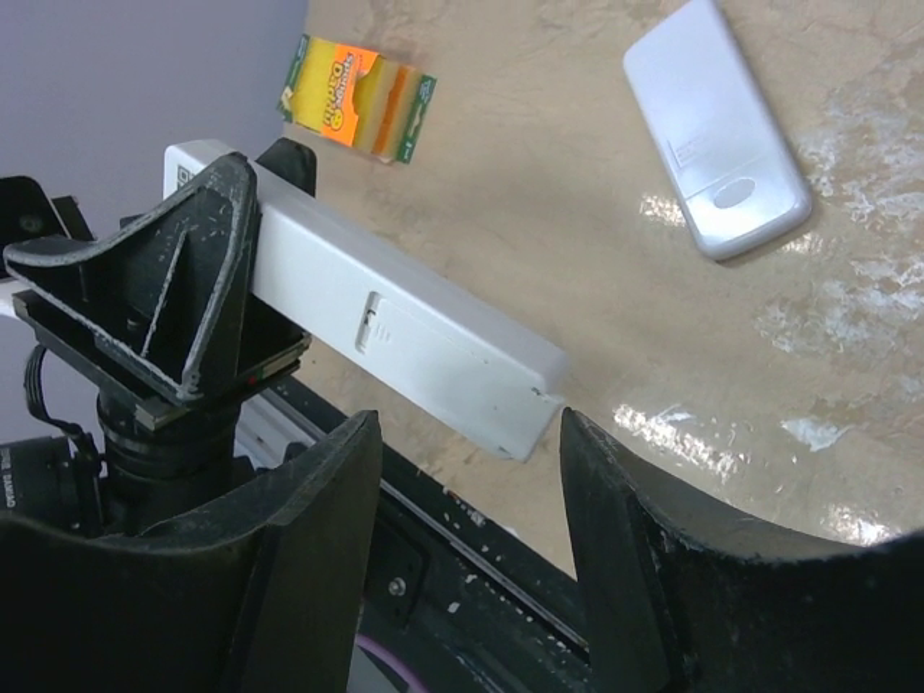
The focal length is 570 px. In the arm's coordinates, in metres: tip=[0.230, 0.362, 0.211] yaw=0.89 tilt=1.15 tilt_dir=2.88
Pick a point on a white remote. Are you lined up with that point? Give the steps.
White remote: pixel (739, 184)
Spot straight below the gripper: (516, 422)
Offset right in the image ≈ 0.020 m
Offset up in the image ≈ 0.114 m
Image right, in the arm's axes = (cos(yaw), sin(yaw)) = (cos(0.89), sin(0.89)) = (0.629, 0.777)
Image up, in the arm's axes = (-sin(yaw), cos(yaw)) = (-0.777, 0.629)
Move = offset right * image right + offset up * image up = 0.020 * (0.629, 0.777) + 0.114 * (-0.777, 0.629) = (-0.076, 0.087) m
New position = tip + move = (0.230, 0.362) + (-0.076, 0.087) = (0.154, 0.449) m
Length of the move = sqrt((-0.076)^2 + 0.087^2) = 0.116 m
Lined up (within 0.02 m)? 0.116 >= 0.02, so no
